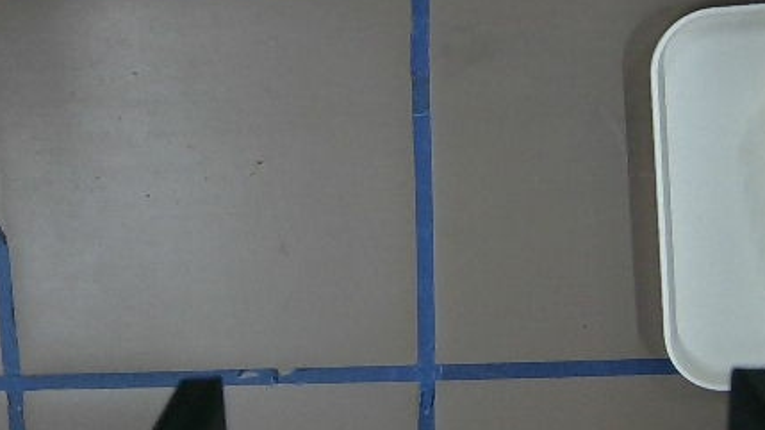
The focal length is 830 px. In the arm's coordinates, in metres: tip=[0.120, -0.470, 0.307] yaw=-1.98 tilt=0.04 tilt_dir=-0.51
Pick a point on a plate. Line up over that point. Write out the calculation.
Plate: pixel (749, 300)
Going straight down, the gripper lands at: (434, 159)
Offset right in the picture ≈ 0.180 m
Offset up in the picture ≈ -0.085 m
Picture right, in the arm's axes = (cos(yaw), sin(yaw)) = (cos(-1.98), sin(-1.98)) = (-0.398, -0.917)
Picture up, in the arm's axes = (-sin(yaw), cos(yaw)) = (0.917, -0.398)
Move = offset right · picture right + offset up · picture up = 0.180 · (-0.398, -0.917) + (-0.085) · (0.917, -0.398) = (-0.150, -0.131) m
Goal = tip + move = (0.120, -0.470) + (-0.150, -0.131) = (-0.030, -0.601) m
Length of the move = √((-0.150)² + (-0.131)²) = 0.199 m
Lined up before the move (within 0.02 m)? 0.199 ≥ 0.02, so no
